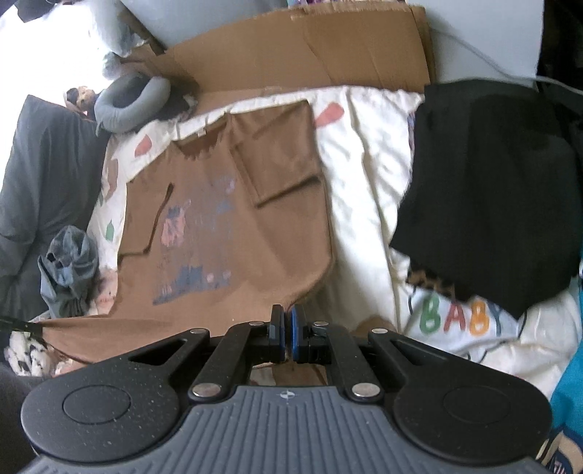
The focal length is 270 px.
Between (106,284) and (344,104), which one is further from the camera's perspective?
(106,284)

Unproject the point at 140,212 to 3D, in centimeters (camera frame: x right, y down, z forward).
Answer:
(-39.8, -8.9, 65.0)

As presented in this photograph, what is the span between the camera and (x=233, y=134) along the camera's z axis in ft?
1.93

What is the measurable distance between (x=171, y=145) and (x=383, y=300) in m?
0.68

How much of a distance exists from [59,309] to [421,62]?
1056mm

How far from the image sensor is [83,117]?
0.73m

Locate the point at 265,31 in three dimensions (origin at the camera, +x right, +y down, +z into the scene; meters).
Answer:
(-0.048, -0.470, 0.455)

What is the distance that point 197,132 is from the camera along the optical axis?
2.161ft

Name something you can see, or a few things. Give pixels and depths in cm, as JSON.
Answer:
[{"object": "black garment", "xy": [488, 190], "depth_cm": 25.2}, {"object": "grey neck pillow", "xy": [135, 98], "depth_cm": 77.2}]

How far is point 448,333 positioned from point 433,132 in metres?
0.26

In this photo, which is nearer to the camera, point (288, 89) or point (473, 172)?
point (473, 172)

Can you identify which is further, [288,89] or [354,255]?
[288,89]

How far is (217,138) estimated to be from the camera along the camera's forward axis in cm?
61.7

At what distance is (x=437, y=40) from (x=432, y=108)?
0.17 m

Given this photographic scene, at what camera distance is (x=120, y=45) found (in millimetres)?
573

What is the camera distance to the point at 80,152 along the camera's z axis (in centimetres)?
72.2

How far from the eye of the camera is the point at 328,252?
394mm

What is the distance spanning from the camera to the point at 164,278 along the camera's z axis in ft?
1.74
